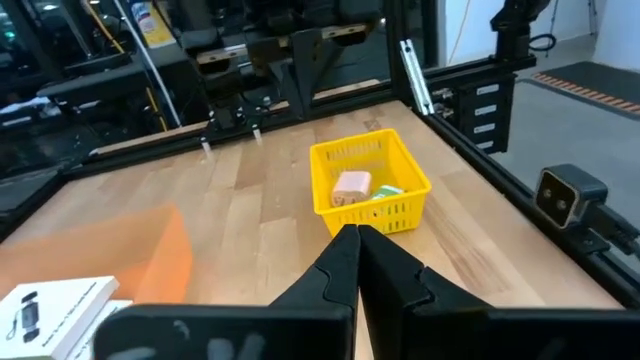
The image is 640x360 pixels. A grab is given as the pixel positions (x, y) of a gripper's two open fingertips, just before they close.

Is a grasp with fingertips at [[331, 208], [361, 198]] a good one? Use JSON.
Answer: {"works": false, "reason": "too_narrow"}

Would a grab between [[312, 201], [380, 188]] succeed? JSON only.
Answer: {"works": true}

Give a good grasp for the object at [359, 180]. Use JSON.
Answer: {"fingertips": [[311, 207], [382, 192]]}

